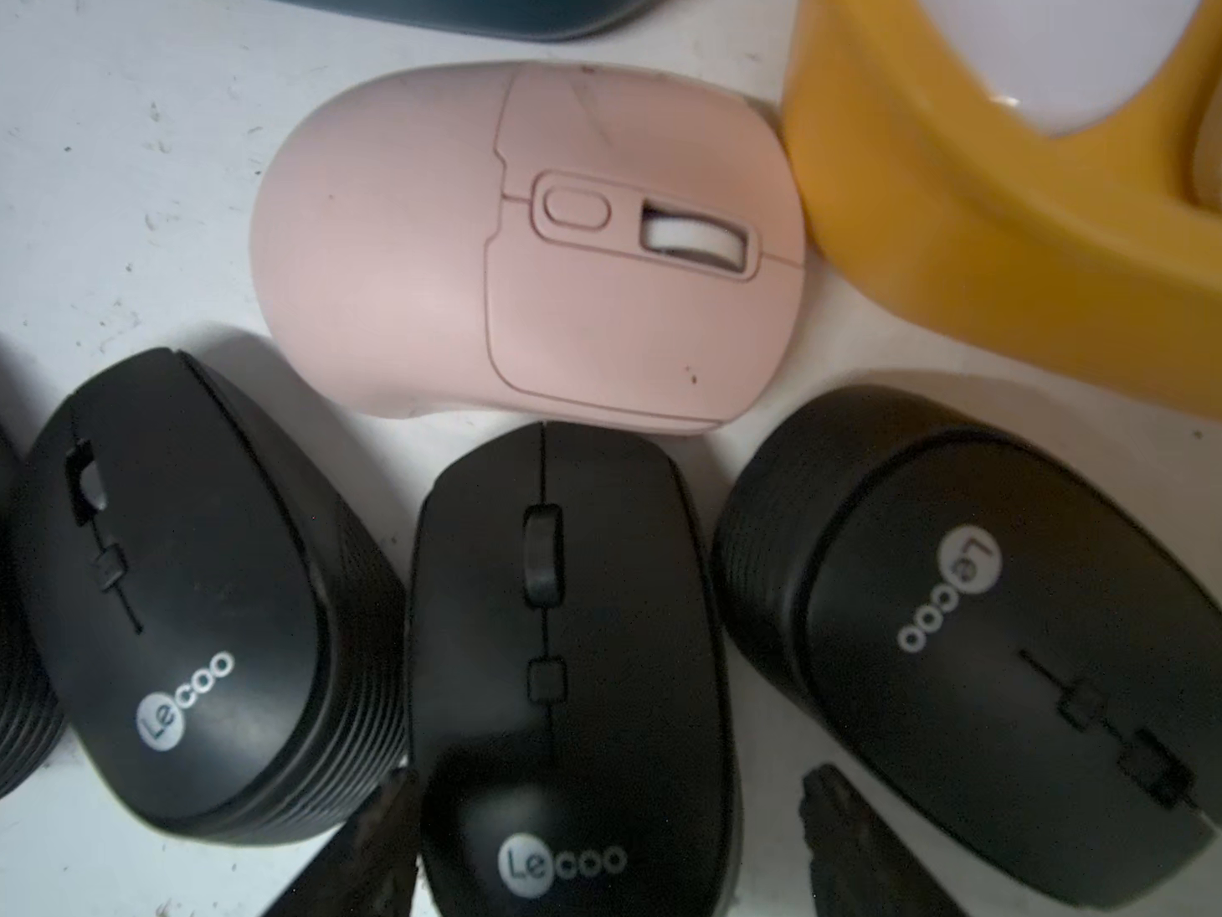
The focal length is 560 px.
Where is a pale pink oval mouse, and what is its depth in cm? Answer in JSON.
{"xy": [531, 248], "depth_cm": 8.8}
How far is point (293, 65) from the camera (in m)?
0.128
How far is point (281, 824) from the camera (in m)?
0.104
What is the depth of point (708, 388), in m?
0.100
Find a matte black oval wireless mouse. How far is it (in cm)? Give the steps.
Pixel: (564, 638)
Edge pixels: (411, 713), (728, 695)
Size in pixels = √((728 − 411)² + (713 − 695)²) = 318 px
Physical size ≈ 5.5 cm
Depth = focal length × physical size / size in pixels = 560 × 5.5 / 318 = 9.7 cm
